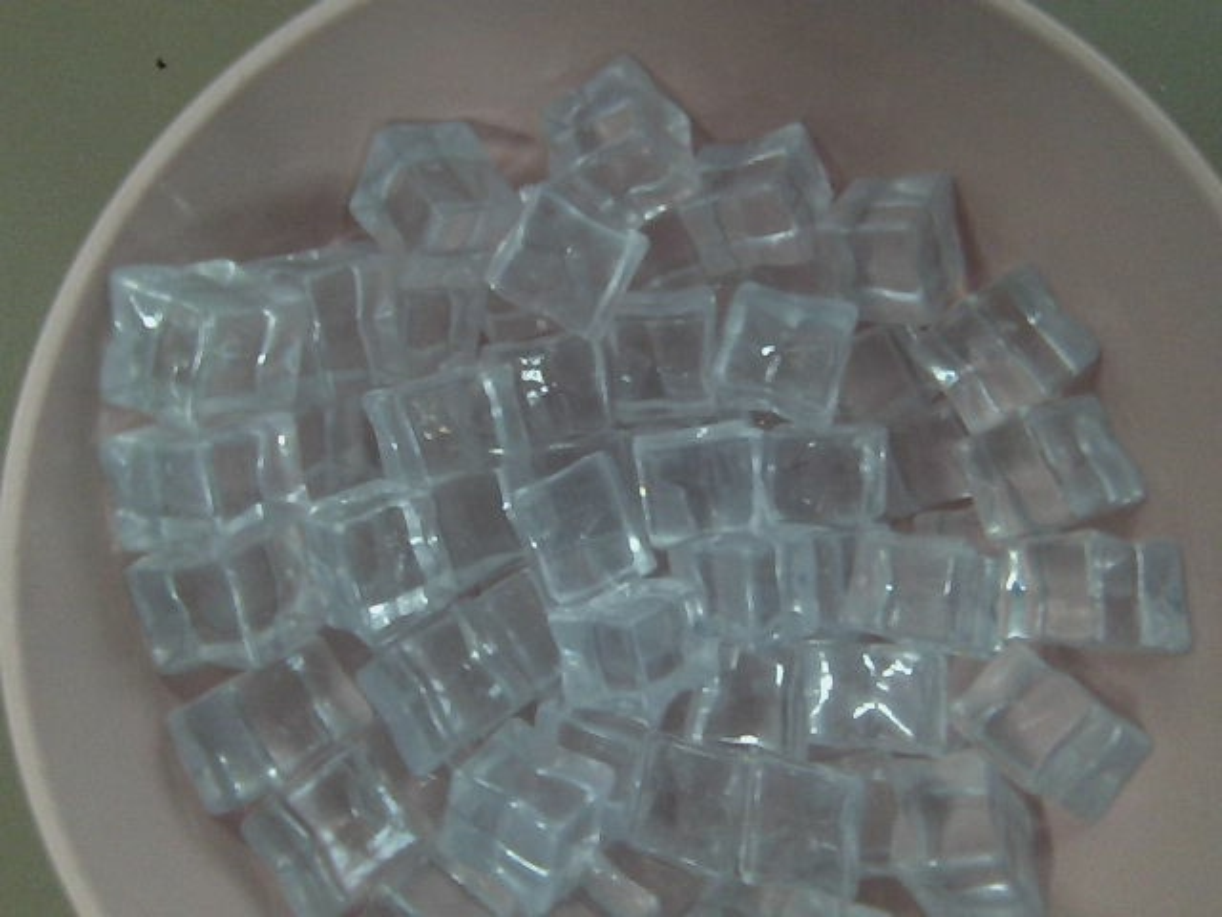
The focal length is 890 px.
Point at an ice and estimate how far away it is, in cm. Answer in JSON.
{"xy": [1041, 726], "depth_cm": 18.6}
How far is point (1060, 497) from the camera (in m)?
0.19
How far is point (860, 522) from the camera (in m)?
0.20
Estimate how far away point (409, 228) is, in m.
0.18
